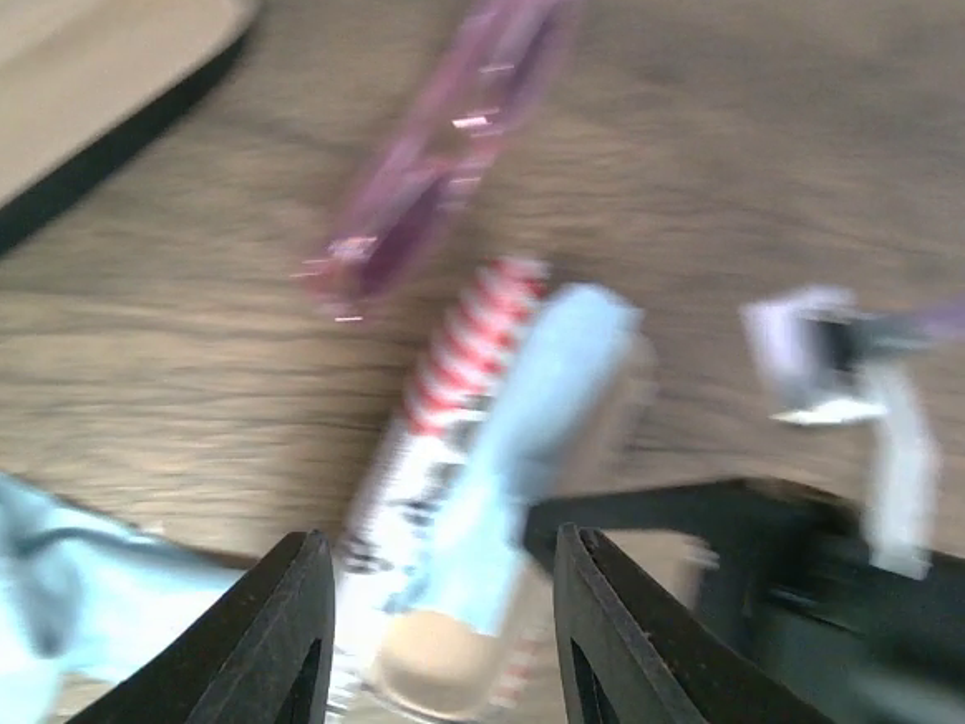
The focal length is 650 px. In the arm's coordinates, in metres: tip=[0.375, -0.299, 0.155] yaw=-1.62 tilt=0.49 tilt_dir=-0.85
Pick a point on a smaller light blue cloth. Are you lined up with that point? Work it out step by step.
Smaller light blue cloth: at (48, 590)
Spot straight below the gripper: (297, 392)
Gap right in the image ≈ -0.079 m
Gap up in the image ≈ -0.054 m
Image right, in the arm's axes = (cos(yaw), sin(yaw)) = (cos(-1.62), sin(-1.62)) = (-0.049, -0.999)
Image up, in the arm's axes = (-sin(yaw), cos(yaw)) = (0.999, -0.049)
Move = gap right × image right + gap up × image up = -0.079 × (-0.049, -0.999) + (-0.054) × (0.999, -0.049) = (-0.050, 0.082) m
New position = tip + move = (0.375, -0.299) + (-0.050, 0.082) = (0.325, -0.217) m
Distance to move = √((-0.050)² + 0.082²) = 0.096 m
Lined up (within 0.02 m)? 0.096 ≥ 0.02, so no
